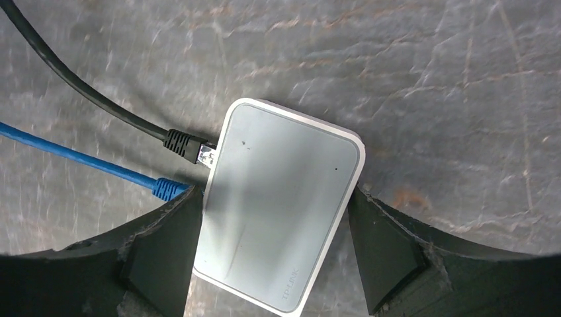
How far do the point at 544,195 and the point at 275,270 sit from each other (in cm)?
13.5

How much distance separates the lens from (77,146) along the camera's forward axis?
0.191 meters

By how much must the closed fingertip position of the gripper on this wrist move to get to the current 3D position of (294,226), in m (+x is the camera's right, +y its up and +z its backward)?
(0.009, -0.017, 0.008)

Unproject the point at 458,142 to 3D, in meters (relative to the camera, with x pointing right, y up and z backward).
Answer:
(0.088, 0.008, -0.139)

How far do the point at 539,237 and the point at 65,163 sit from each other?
0.282 metres

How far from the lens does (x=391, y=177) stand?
0.149 metres

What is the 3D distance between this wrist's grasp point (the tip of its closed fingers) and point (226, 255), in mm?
43

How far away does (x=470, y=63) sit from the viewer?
0.132m

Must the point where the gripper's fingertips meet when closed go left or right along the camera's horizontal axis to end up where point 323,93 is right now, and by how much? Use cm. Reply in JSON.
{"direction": "right", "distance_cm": 2.5}

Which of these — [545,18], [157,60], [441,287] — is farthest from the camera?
[157,60]

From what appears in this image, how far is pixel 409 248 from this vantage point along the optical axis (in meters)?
0.081

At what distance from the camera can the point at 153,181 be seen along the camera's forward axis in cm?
16.8

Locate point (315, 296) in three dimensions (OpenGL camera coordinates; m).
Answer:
(0.022, -0.083, -0.171)

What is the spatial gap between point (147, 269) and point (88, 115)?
0.146 m

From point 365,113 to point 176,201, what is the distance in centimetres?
10.0

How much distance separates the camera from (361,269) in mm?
126

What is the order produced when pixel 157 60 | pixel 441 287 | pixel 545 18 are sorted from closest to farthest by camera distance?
1. pixel 441 287
2. pixel 545 18
3. pixel 157 60

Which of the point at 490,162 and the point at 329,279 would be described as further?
the point at 329,279

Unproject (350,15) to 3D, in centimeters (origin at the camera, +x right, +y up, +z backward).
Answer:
(3.5, 7.1, -14.0)

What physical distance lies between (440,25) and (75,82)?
19.6cm

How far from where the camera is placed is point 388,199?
5.96 inches

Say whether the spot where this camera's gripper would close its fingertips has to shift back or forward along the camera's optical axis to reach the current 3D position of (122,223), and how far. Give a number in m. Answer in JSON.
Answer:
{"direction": "forward", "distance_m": 0.044}

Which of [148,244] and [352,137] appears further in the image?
[352,137]

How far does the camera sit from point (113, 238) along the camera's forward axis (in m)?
0.081

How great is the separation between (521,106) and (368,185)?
3.08 inches

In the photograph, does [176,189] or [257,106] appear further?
[176,189]

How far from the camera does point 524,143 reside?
133 millimetres
